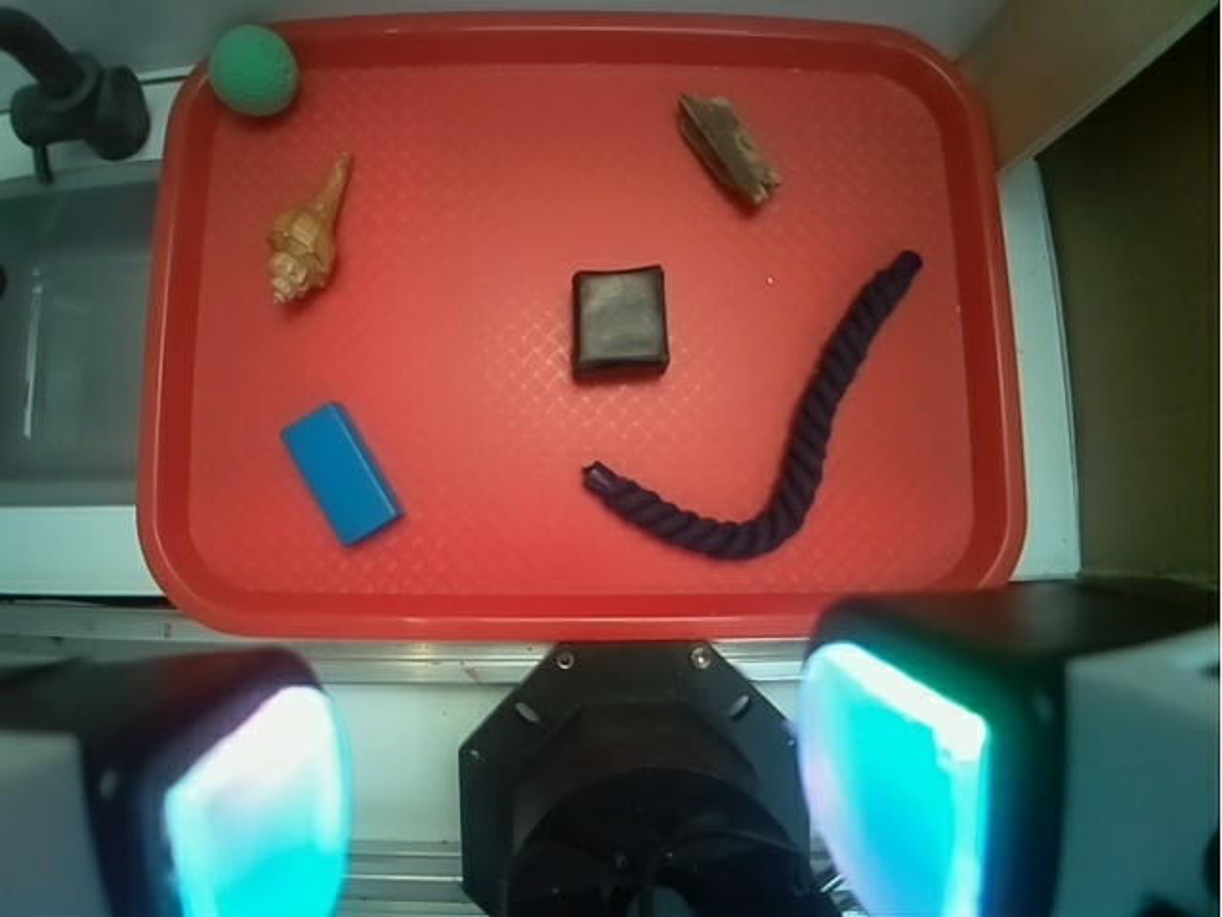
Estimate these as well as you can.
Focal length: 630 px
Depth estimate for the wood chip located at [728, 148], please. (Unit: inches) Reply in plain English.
Close to 11.9 in.
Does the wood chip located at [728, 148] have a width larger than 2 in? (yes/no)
no
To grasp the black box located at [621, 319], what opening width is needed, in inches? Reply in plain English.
Around 1.6 in, I'd say.
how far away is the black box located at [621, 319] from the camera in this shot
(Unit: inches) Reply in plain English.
Maybe 11.5 in.
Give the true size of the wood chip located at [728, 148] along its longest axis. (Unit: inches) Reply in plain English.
Approximately 2.6 in.
